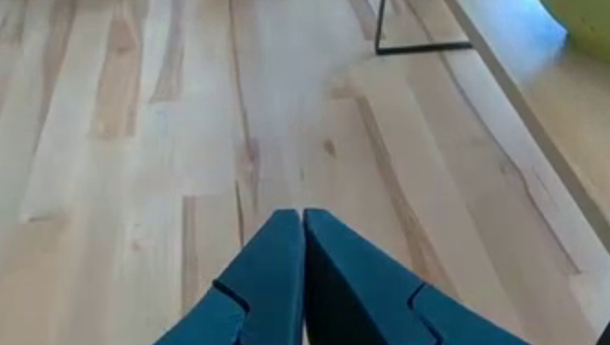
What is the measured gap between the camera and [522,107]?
33.8 cm

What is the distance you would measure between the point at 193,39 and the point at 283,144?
0.656 feet

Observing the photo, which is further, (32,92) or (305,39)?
(305,39)

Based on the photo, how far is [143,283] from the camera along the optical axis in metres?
0.413

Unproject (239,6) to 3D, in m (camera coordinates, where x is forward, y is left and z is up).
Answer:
(0.698, 0.079, 0.198)

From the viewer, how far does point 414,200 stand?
1.563 feet

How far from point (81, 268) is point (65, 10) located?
1.309ft

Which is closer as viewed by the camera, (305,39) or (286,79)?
(286,79)

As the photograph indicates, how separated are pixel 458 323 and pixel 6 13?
752mm

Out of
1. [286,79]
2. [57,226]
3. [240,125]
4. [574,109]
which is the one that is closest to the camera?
[574,109]

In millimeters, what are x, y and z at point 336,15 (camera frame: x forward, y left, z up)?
(684, -35, 181)

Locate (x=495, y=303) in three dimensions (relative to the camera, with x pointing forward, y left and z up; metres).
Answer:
(0.412, -0.126, -0.087)

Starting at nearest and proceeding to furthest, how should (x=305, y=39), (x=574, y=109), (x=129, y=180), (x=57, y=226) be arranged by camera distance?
(x=574, y=109), (x=57, y=226), (x=129, y=180), (x=305, y=39)

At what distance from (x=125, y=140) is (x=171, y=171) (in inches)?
2.46

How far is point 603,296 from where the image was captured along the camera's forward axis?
0.419m

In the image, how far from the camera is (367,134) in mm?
534

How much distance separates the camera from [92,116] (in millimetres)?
544

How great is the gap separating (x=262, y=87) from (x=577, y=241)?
303 mm

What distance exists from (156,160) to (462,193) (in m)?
0.253

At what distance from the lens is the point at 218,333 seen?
63mm

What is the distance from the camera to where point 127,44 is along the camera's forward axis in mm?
635

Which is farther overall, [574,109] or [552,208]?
[552,208]

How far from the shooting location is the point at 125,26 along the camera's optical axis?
664mm
